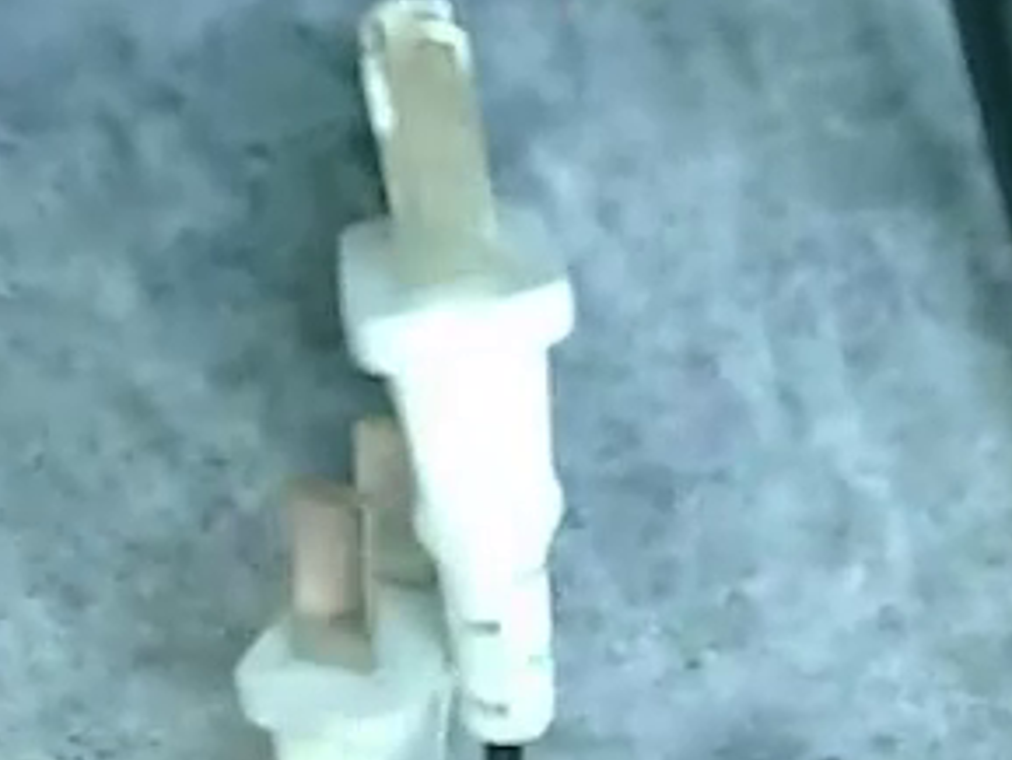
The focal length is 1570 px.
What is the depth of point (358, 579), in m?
0.128
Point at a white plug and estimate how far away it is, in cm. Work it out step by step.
Pixel: (456, 285)
Edge pixels: (389, 390), (563, 337)
Apparent size = √((563 − 389)² + (390 − 337)²) = 182 px
True size ≈ 1.2 cm
Distance = focal length × true size ÷ apparent size = 1570 × 1.2 ÷ 182 = 10.4 cm
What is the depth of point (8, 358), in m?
0.131
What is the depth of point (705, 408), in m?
0.125
